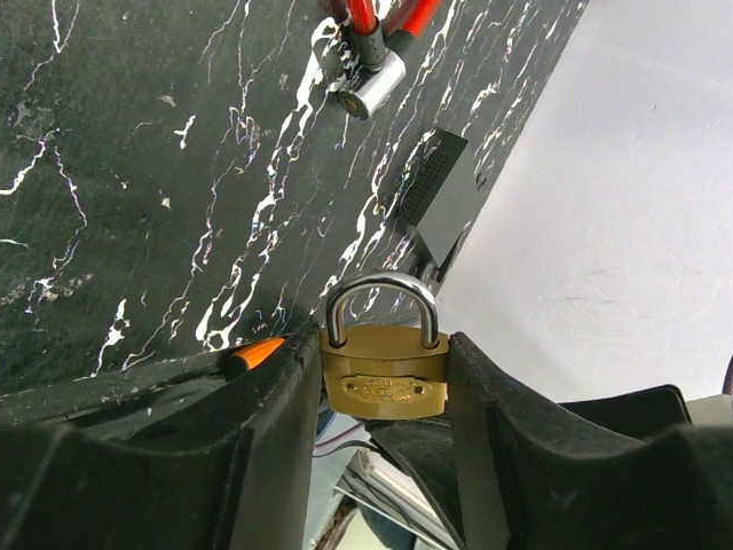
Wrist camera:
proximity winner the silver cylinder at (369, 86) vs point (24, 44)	point (24, 44)
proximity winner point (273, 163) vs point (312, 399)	point (312, 399)
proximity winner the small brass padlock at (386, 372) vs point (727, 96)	the small brass padlock at (386, 372)
